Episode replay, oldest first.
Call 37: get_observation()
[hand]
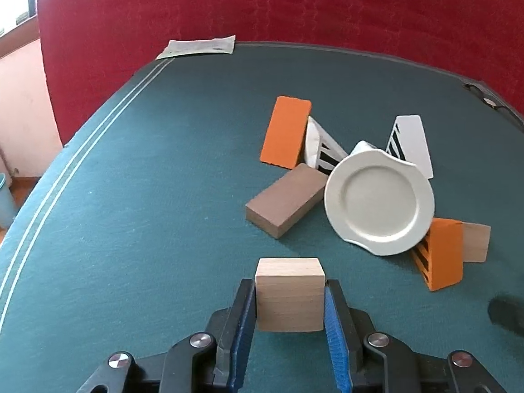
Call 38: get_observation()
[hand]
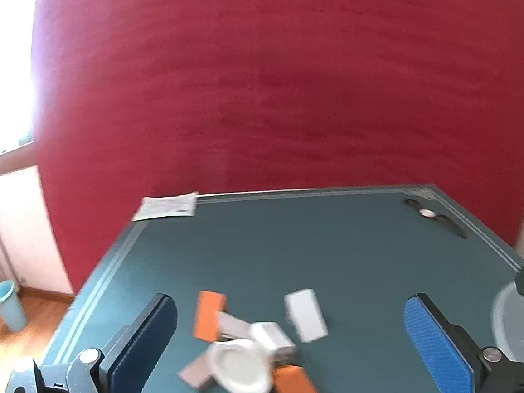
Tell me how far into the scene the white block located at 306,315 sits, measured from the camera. 12.0 inches
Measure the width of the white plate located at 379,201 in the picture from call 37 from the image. 2.6 inches
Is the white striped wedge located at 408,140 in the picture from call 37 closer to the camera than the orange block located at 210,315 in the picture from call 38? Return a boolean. true
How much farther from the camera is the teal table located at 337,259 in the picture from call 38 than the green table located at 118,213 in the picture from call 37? 10.4 inches
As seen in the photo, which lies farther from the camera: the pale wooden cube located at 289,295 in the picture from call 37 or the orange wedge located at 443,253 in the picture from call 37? the orange wedge
